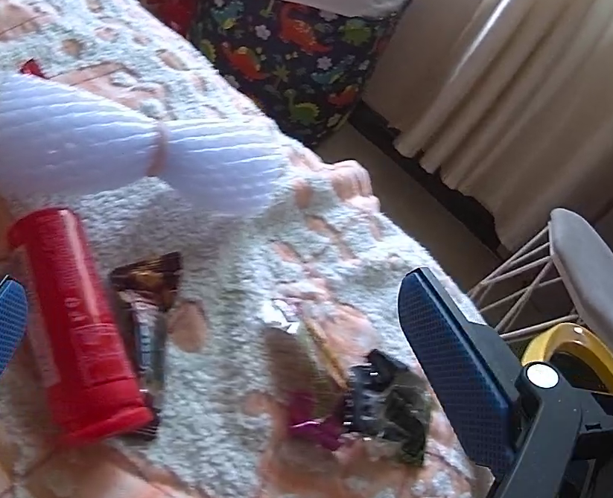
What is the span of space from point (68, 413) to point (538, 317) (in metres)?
1.38

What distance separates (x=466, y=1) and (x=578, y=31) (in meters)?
0.34

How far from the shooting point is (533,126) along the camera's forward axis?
1.17 m

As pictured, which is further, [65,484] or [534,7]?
[534,7]

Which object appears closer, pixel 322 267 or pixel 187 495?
pixel 187 495

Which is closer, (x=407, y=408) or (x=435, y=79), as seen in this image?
(x=407, y=408)

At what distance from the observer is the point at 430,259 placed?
13.95 inches

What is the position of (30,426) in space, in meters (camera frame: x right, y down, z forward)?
(-0.092, 0.069, 0.134)

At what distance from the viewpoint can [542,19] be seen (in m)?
0.96

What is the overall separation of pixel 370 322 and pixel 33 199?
0.20 metres

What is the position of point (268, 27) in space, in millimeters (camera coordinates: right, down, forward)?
(-74, -499, 955)

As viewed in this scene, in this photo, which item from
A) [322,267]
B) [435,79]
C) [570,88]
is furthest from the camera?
[435,79]

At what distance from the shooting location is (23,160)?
156 mm

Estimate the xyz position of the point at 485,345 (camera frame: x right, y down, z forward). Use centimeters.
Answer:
(3.7, 2.1, 8.8)

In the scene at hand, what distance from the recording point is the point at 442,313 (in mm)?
98

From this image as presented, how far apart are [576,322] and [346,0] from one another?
0.79 meters

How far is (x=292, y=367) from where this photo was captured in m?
0.22

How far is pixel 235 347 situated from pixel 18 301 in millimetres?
124

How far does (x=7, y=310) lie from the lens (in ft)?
0.29

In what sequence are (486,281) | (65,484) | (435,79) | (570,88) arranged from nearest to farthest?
(65,484) → (486,281) → (570,88) → (435,79)

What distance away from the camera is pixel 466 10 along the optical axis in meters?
1.11

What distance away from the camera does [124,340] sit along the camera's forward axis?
172 mm

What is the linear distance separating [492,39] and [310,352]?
1.10 meters
